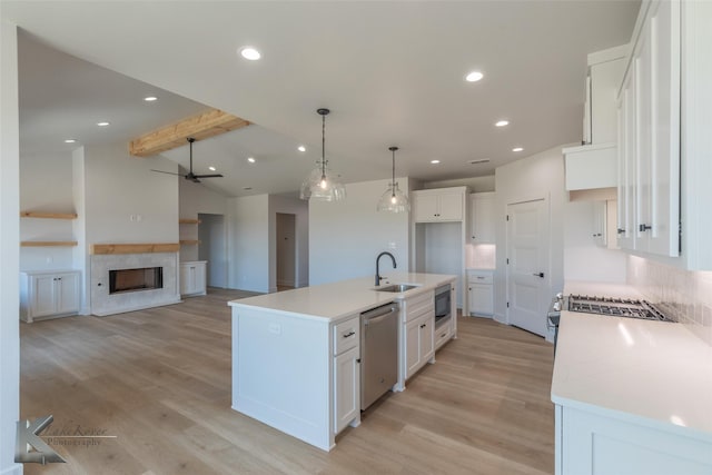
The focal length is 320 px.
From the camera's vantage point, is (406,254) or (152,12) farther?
(406,254)

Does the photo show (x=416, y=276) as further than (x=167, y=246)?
No

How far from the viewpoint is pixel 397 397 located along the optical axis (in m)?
2.87

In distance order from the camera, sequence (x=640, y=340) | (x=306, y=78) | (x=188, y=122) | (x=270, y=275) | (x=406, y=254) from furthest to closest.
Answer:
(x=270, y=275)
(x=406, y=254)
(x=188, y=122)
(x=306, y=78)
(x=640, y=340)

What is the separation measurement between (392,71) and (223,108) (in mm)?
1721

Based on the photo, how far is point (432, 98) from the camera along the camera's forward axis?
2.82m

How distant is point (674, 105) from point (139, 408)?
3746mm

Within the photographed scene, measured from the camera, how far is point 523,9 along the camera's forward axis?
66.3 inches

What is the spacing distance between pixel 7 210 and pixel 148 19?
1303mm

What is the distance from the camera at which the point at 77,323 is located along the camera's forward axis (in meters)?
5.49

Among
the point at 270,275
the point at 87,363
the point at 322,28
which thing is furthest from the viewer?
the point at 270,275

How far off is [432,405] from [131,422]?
238 cm

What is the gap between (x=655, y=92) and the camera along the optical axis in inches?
46.0

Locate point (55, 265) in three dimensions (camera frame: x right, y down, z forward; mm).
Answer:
(-5625, 520, 6062)

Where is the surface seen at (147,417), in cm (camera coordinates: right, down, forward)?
(-165, 142, 256)

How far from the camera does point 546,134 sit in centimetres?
375

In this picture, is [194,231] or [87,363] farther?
[194,231]

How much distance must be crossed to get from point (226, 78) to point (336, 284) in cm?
218

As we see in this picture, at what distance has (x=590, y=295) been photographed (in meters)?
2.81

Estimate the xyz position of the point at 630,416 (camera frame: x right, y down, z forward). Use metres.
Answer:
(0.78, 0.51, 0.93)

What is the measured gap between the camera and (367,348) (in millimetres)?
2508

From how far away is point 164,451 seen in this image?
2.15m

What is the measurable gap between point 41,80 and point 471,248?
6198mm
